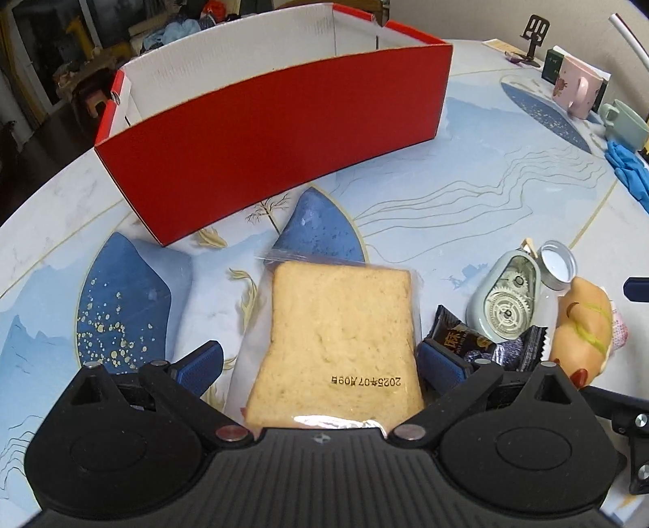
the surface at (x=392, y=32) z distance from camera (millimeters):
228
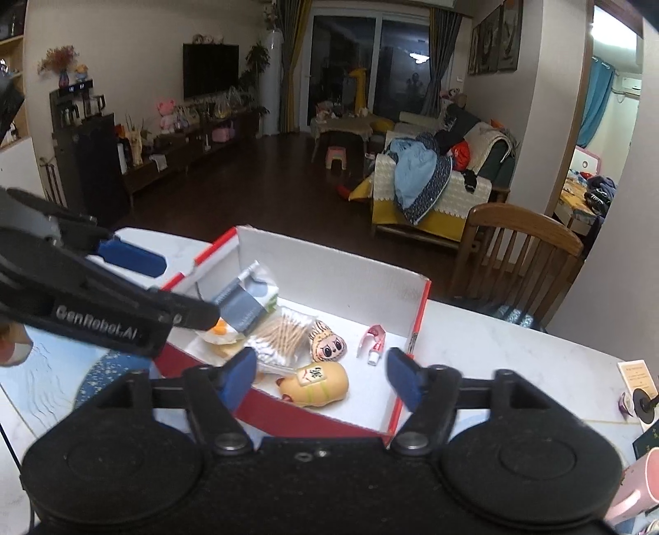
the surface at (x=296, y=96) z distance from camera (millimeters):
4149
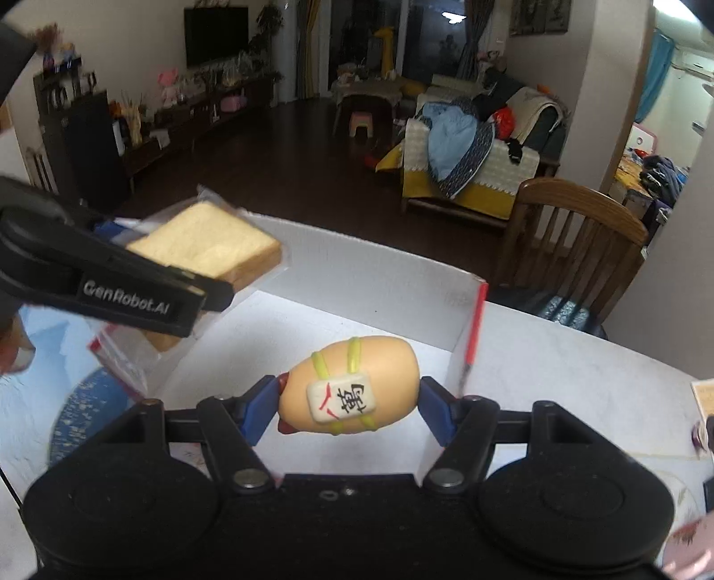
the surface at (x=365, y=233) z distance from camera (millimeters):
1734
